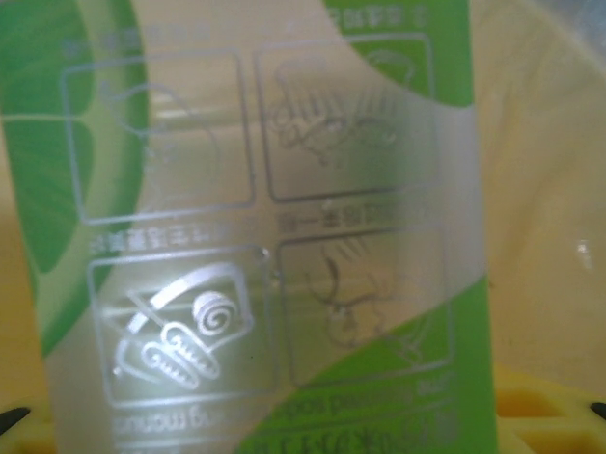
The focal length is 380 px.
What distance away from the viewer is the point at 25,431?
62 mm

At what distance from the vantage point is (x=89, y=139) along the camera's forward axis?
5.1cm

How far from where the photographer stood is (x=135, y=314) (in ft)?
0.171

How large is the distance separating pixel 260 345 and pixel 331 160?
0.027 m

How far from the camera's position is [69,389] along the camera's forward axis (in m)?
0.053

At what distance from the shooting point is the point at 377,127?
5.2 cm

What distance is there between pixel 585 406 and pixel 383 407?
4.0 centimetres

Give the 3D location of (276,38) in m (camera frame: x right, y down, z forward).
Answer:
(-0.004, -0.025, 0.050)

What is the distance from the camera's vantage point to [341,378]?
5.3cm

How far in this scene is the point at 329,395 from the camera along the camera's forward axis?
0.173 ft

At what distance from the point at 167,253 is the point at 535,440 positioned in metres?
0.065

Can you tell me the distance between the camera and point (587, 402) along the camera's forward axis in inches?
2.63

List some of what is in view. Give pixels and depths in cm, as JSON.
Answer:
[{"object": "green-labelled bottle", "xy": [264, 235], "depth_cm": 5.2}]

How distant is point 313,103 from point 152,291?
1.33 inches

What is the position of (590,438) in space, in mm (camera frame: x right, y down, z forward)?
(45, 33, 60)
